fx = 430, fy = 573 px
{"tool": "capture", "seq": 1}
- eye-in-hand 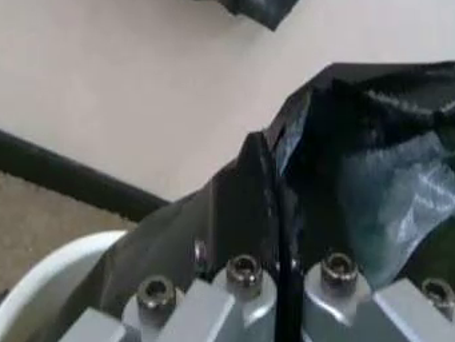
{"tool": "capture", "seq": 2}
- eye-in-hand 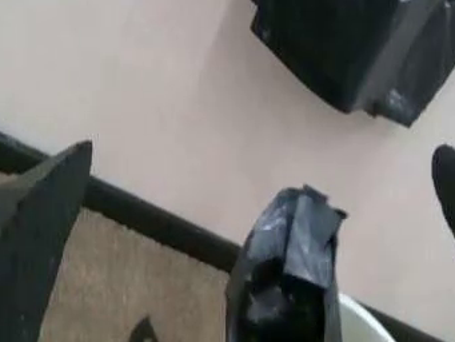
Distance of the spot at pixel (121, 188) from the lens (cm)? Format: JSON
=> {"answer_cm": 65.4}
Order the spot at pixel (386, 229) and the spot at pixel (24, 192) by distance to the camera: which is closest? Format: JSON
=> {"answer": "spot at pixel (24, 192)"}
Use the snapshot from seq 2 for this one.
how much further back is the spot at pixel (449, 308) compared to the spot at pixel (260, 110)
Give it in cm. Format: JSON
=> {"answer_cm": 26.0}
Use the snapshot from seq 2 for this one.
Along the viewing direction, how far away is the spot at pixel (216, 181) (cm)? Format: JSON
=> {"answer_cm": 64.9}
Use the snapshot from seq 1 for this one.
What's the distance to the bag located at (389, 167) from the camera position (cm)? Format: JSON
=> {"answer_cm": 11.0}
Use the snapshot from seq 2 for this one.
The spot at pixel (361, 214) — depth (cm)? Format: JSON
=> {"answer_cm": 69.6}
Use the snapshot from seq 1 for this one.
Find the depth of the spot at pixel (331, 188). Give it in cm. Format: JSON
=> {"answer_cm": 11.2}
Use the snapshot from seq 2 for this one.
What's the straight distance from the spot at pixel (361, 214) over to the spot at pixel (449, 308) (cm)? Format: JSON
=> {"answer_cm": 30.3}
